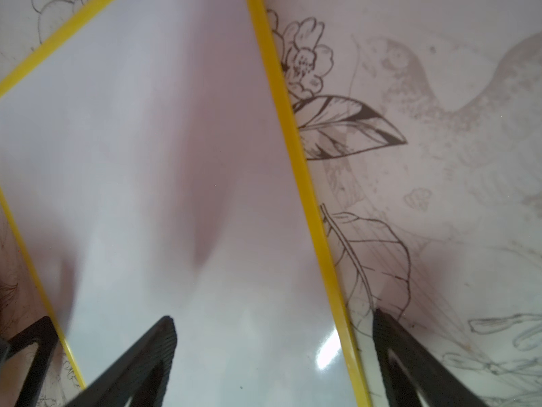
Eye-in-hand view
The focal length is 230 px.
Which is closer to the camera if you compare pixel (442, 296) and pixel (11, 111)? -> Pixel (442, 296).
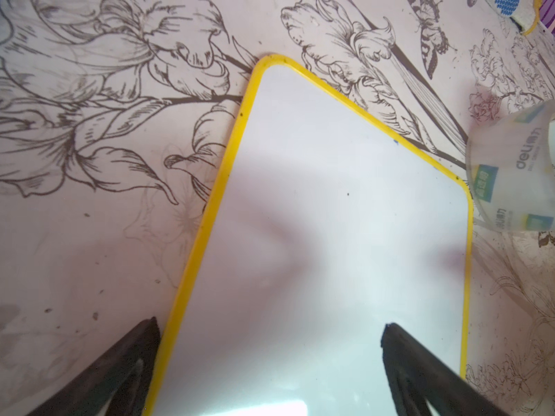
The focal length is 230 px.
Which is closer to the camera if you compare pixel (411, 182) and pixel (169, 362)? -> Pixel (169, 362).
